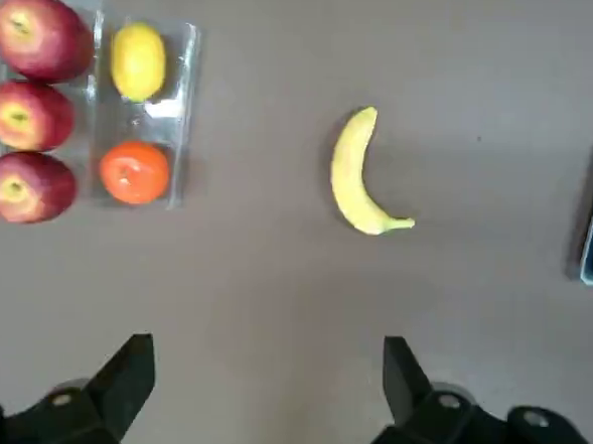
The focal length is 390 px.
- Tell me how much farther the gripper must advance to line up with the banana at (354,174). Give it in m. Return JSON.
- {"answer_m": 0.346}
- Gripper-to-banana at (354,174) alignment offset, please. Give it in m. Return JSON. Positive means right and down.
- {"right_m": 0.082, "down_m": -0.058}
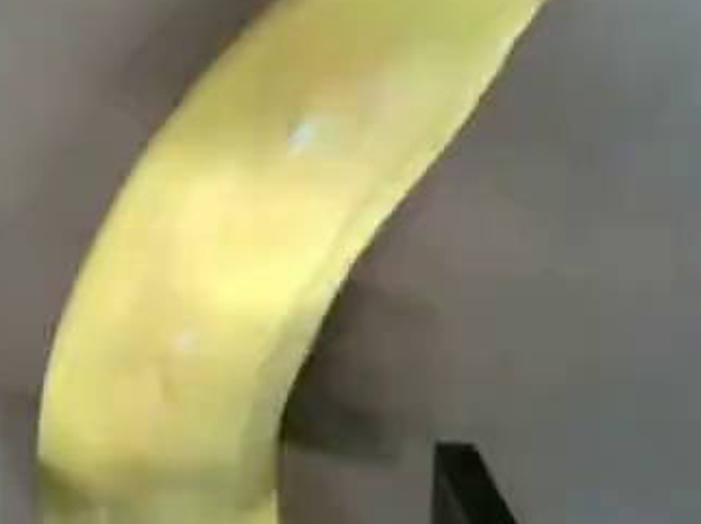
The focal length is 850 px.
- Gripper-to-banana at (255,309) alignment offset, please. Give it in m. Return JSON. Positive means right and down.
- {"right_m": 0.009, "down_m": -0.036}
